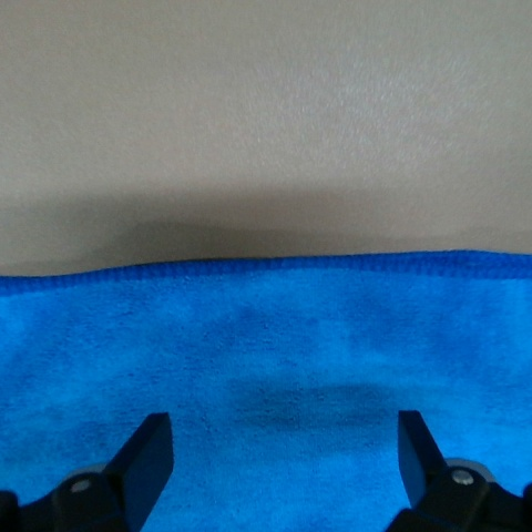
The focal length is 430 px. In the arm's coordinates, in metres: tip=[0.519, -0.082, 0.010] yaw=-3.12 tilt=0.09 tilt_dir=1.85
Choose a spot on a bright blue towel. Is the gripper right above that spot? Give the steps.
Bright blue towel: pixel (282, 365)
Where the gripper would land: (285, 410)
Gap right in the image ≈ -0.002 m
Gap up in the image ≈ 0.019 m
Image right, in the arm's axes = (cos(yaw), sin(yaw)) = (cos(-3.12), sin(-3.12)) = (-1.000, -0.022)
Image up, in the arm's axes = (-sin(yaw), cos(yaw)) = (0.022, -1.000)
Move = gap right * image right + gap up * image up = -0.002 * (-1.000, -0.022) + 0.019 * (0.022, -1.000) = (0.002, -0.019) m
Goal = tip + move = (0.519, -0.082) + (0.002, -0.019) = (0.521, -0.101) m
Distance to move = sqrt(0.002^2 + (-0.019)^2) = 0.019 m
Lined up (within 0.02 m)? 0.019 < 0.02, so yes
